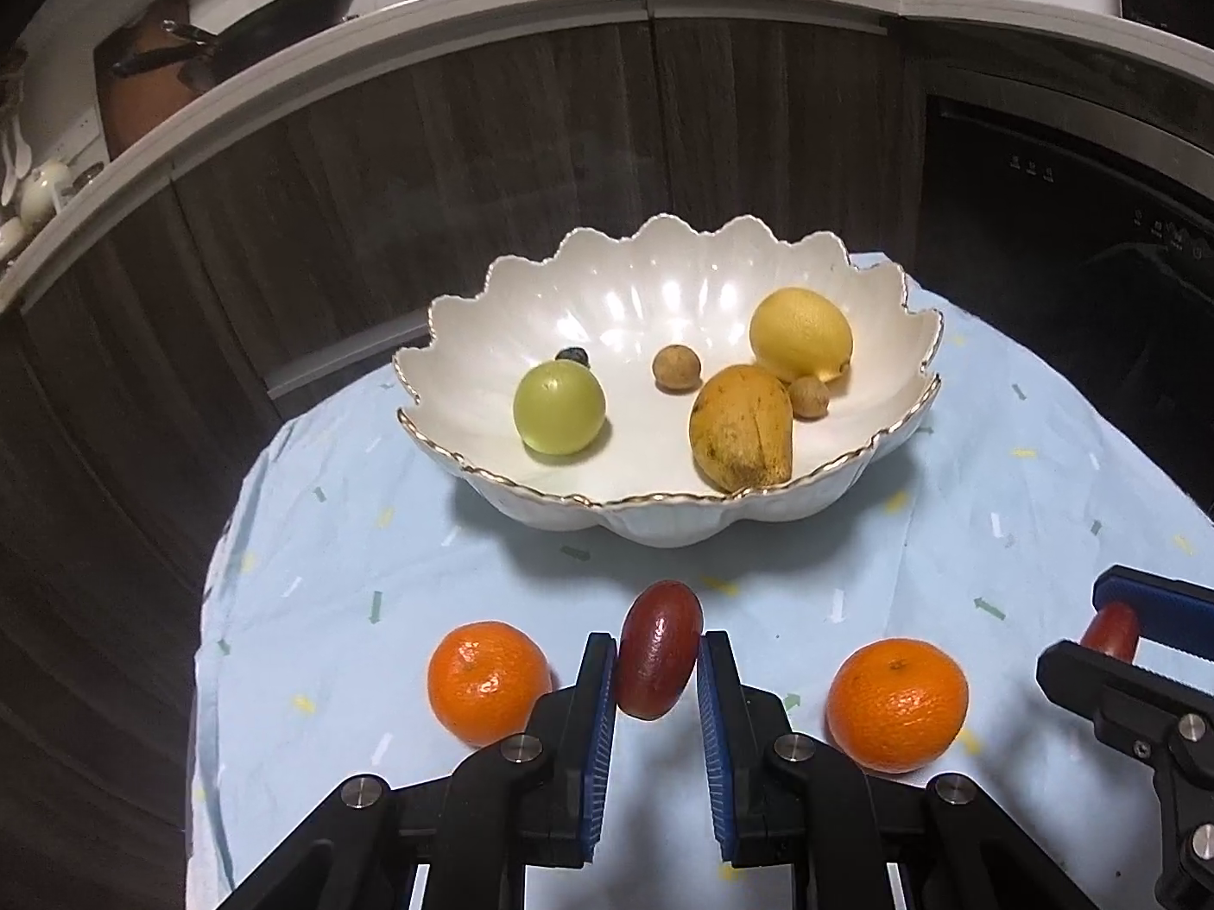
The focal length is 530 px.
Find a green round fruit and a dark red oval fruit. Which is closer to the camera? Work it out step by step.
Green round fruit: at (558, 407), depth ~ 24.8 cm
Dark red oval fruit: at (660, 648), depth ~ 11.5 cm
Comparison: 11.5 < 24.8
Closer to the camera: dark red oval fruit
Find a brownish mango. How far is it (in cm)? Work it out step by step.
Location: (740, 428)
Endpoints: (689, 435), (793, 421)
Size in the image = sqrt((793 - 689)**2 + (435 - 421)**2) = 105 px
True size ~ 4.8 cm
Depth = focal length * true size / size in the image = 530 * 4.8 / 105 = 24.2 cm
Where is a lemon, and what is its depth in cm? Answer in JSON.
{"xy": [800, 335], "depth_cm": 26.1}
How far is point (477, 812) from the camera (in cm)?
6.3
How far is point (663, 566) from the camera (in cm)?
22.6
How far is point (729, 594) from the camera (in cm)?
21.4
